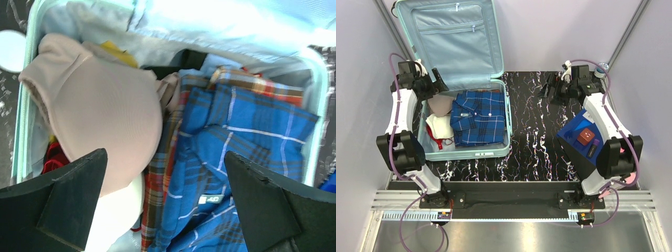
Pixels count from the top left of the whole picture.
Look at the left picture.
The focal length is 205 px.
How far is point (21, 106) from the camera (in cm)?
18.3
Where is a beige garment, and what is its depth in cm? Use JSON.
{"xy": [99, 115], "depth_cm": 20.5}
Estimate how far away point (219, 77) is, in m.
0.270
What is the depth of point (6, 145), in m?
0.280
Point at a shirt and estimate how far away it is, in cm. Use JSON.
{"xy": [247, 141], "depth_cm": 26.3}
